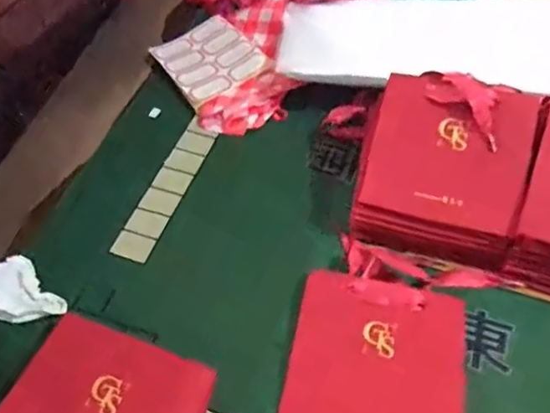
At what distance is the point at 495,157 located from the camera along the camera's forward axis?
565 millimetres

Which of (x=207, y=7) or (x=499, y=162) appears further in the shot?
(x=207, y=7)

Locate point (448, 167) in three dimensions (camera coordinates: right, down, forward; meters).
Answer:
(0.160, -0.036, 0.572)

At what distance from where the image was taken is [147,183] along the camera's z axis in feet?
2.133

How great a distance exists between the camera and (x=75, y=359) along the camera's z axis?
47.1 centimetres

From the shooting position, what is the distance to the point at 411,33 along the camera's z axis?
0.760 m

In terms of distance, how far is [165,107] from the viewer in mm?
714

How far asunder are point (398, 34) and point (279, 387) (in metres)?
0.463

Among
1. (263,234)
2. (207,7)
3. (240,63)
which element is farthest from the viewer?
(207,7)

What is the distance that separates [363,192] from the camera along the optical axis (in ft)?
1.886

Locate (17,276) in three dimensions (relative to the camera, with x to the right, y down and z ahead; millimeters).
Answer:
(-234, 64, 545)

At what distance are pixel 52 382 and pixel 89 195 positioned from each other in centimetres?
21.5

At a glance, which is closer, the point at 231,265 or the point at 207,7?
the point at 231,265

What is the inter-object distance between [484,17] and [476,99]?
0.280 metres

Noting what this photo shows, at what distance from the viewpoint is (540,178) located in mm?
552

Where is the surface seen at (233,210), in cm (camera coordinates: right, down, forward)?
(-4.4, 0.4, 63.0)

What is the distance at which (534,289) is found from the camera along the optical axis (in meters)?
0.571

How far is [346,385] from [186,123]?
35.3cm

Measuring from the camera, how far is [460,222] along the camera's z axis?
55.8cm

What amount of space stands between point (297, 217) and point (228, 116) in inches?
5.97

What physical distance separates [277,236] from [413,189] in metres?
0.142

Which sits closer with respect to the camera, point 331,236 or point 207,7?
point 331,236

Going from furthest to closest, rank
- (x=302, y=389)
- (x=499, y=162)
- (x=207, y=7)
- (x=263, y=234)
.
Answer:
1. (x=207, y=7)
2. (x=263, y=234)
3. (x=499, y=162)
4. (x=302, y=389)
